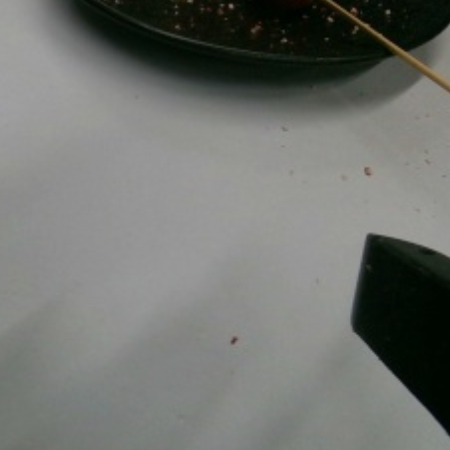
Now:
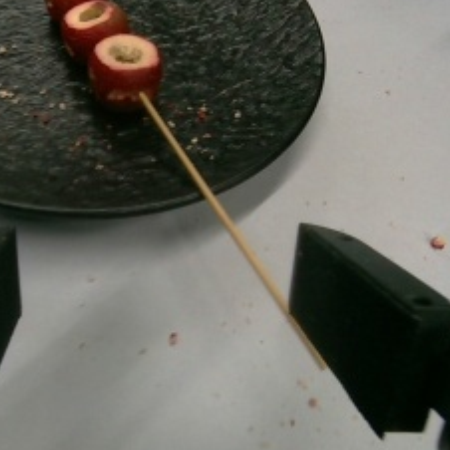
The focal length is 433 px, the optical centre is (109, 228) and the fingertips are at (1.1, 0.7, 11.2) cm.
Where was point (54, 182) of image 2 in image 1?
[227, 21]
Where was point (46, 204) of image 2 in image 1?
[222, 42]
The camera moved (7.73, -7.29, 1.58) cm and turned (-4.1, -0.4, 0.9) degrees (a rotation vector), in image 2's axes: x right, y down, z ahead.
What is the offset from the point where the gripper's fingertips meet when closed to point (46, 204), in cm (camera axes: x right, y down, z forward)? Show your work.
Same point in image 1: (222, 42)
Lens distortion: small
Corrected for the turn = (222, 42) rotated by (4.1, 0.4, -0.9) degrees = (226, 2)
Parallax in y = 2 − 204 = -202 px
Pixels from centre = 2 − 228 = -226 px
Depth = (focal length × move down − pixels from centre × move ahead) / parallax = (433 × (-7.29) − (-226) × 1.58) / (-202) = (-3156.57 − (-357.08)) / (-202) = -2799.49 / (-202) = 13.9 cm
Right of the camera = (x − centre x) × depth / focal length = (46 − 109) × 13.9 / 433 = -2.0 cm
Down from the camera = (y − centre y) × depth / focal length = (204 − 228) × 13.9 / 433 = -0.8 cm
Offset = (right, down, depth) − fingertips = (-2.0, -0.8, 13.9) − (1.1, 0.7, 11.2) = (-3.1, -1.5, 2.7) cm
Is that point where the fingertips would close? no
